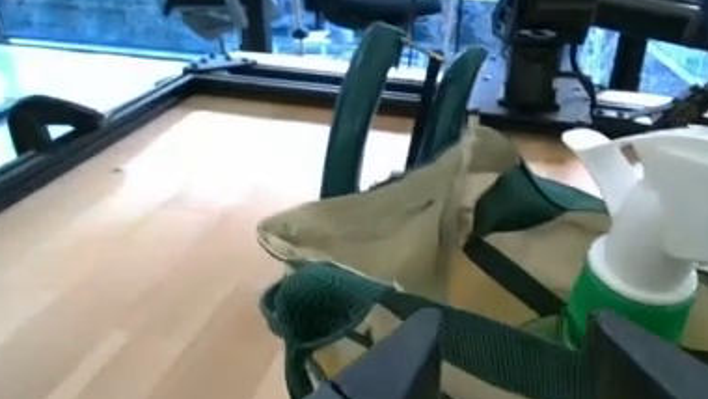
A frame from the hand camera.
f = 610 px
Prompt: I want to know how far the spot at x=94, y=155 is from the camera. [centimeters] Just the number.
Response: 56.2

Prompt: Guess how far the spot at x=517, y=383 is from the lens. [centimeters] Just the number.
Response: 15.5

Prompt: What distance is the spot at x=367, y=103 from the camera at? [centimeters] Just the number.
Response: 23.2

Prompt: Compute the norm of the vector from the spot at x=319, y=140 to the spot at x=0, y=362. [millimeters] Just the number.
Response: 330

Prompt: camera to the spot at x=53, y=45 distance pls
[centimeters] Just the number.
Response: 383.6

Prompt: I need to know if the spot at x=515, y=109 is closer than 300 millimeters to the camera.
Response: No.

